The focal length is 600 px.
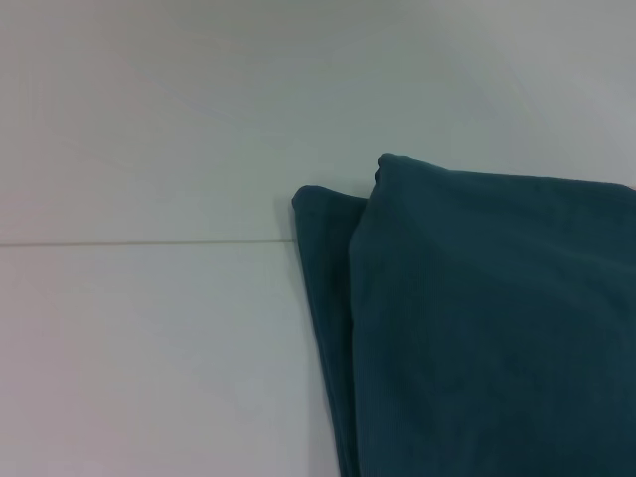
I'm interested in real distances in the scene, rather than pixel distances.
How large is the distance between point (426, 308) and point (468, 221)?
0.09 meters

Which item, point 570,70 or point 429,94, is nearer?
point 429,94

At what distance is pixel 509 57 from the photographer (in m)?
0.60

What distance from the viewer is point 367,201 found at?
1.164 feet

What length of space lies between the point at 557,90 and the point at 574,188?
0.619ft

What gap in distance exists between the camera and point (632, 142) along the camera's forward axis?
1.584 feet

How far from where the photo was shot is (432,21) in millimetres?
652

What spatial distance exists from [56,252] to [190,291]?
0.07 metres

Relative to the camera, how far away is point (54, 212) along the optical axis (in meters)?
0.31

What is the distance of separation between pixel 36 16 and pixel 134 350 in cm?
37.5

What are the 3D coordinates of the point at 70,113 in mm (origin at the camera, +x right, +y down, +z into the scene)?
(-154, -83, 391)

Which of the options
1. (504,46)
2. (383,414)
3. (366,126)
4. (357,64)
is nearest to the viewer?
(383,414)

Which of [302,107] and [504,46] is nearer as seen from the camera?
[302,107]

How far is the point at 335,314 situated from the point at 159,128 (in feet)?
0.62

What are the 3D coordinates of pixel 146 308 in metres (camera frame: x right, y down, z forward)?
(-0.073, 0.029, 0.270)

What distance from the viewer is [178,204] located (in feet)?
1.09

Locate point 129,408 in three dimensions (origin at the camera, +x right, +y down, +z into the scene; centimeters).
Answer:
(-6.8, 6.3, 22.9)

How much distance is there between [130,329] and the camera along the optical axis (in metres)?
0.26

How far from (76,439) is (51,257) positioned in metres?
0.10

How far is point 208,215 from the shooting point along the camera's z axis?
1.082ft

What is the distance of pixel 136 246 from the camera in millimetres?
301

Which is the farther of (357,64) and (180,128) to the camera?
(357,64)

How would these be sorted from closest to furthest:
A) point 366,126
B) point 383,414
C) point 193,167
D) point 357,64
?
point 383,414 → point 193,167 → point 366,126 → point 357,64
